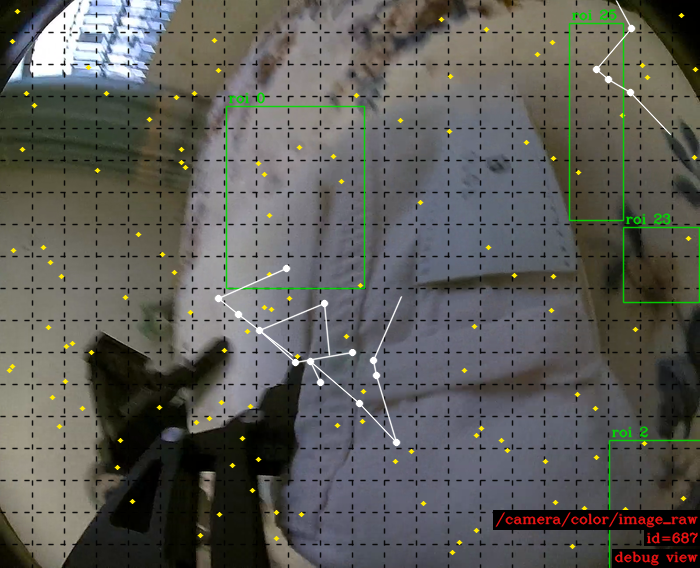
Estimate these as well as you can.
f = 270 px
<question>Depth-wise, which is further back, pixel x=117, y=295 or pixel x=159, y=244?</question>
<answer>pixel x=159, y=244</answer>
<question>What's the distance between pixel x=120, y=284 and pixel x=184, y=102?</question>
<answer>around 1.13 meters</answer>
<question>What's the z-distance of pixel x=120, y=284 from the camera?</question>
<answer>around 1.21 meters</answer>
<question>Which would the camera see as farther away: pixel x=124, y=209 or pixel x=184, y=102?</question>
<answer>pixel x=124, y=209</answer>
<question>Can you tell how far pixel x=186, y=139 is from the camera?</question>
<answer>around 1.23 meters</answer>
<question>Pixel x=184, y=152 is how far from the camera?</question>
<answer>around 1.29 meters</answer>
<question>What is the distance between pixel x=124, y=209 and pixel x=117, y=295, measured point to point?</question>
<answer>around 0.55 meters</answer>
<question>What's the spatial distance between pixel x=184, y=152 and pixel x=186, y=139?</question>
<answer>around 0.09 meters</answer>
